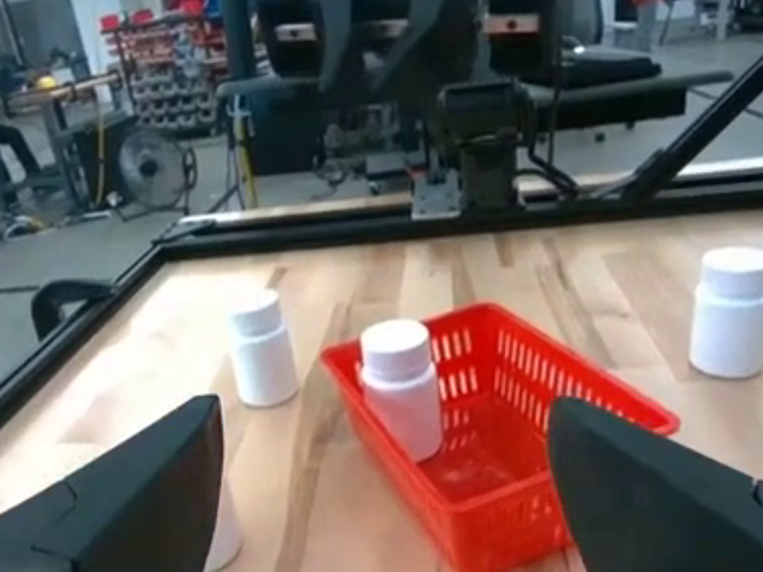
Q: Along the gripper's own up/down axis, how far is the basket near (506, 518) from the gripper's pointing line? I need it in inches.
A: Down 4.3 inches
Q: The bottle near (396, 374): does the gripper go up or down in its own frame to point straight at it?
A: Down
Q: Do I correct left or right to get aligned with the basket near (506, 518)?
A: Right
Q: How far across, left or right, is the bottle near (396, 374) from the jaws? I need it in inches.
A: Right 0.9 inches
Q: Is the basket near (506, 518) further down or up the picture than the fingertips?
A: Down
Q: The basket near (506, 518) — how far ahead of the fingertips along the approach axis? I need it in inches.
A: 4.6 inches
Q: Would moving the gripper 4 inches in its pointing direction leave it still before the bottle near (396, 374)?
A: Yes
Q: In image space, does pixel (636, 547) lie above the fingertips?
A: No
